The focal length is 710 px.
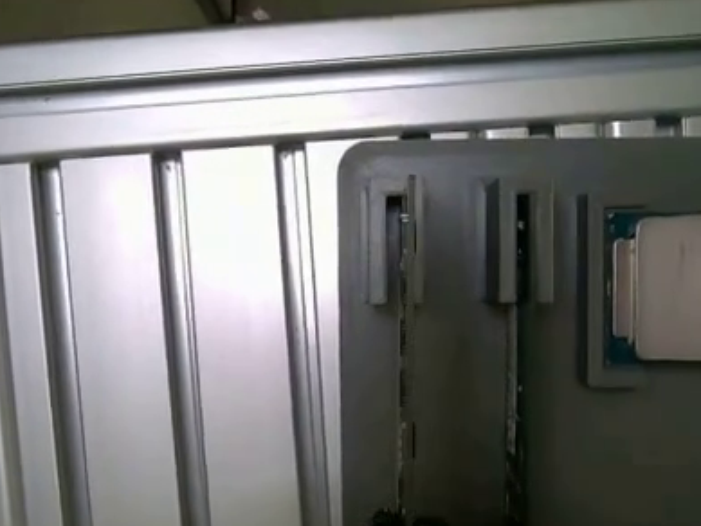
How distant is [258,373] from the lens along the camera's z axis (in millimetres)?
224

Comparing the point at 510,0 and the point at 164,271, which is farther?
the point at 510,0

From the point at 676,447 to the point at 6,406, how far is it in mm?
212

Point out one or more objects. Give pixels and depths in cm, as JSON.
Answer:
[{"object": "slatted metal counter", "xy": [127, 393], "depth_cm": 22.4}, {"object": "grey holder", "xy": [455, 429], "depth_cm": 21.1}, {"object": "square silver chip", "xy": [700, 287], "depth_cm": 20.0}]

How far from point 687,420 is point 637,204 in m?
0.07

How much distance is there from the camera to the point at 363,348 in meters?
0.21

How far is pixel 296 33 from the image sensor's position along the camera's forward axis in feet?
0.74

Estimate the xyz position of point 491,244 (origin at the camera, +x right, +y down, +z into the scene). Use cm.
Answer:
(4.0, -0.5, 20.4)

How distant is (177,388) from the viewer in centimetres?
22.5

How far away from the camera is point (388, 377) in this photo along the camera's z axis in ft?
0.69

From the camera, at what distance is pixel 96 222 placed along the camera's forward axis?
0.742 ft

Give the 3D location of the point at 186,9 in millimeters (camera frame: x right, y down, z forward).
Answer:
(-263, -403, 1169)

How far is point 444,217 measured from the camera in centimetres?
21.3

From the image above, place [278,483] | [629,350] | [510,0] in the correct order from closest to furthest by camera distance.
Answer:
[629,350] → [278,483] → [510,0]

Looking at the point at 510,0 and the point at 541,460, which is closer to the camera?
the point at 541,460

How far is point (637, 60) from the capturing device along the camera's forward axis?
226mm

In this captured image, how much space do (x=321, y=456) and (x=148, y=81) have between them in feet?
0.43

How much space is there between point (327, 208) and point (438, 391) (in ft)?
0.22
